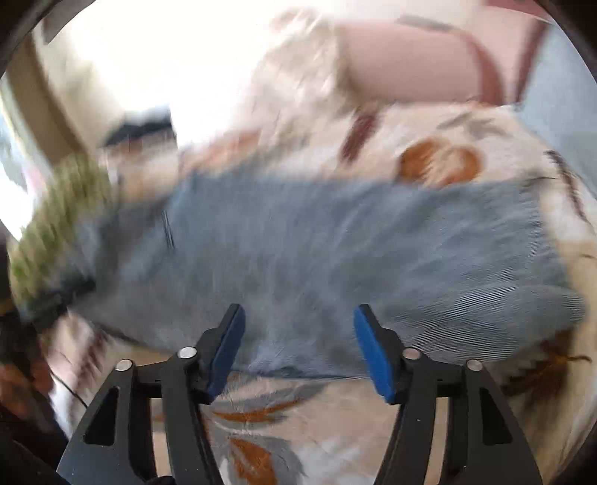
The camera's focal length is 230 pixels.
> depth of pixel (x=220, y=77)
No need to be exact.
Somewhere near 33 centimeters.
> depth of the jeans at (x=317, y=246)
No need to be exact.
Somewhere near 19 centimeters.
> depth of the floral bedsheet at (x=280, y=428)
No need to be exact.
Somewhere near 11 centimeters.
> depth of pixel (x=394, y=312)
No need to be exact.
Somewhere near 13 centimeters.
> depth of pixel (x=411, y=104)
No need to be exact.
Somewhere near 36 centimeters.
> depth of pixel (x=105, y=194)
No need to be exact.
Somewhere near 39 centimeters.
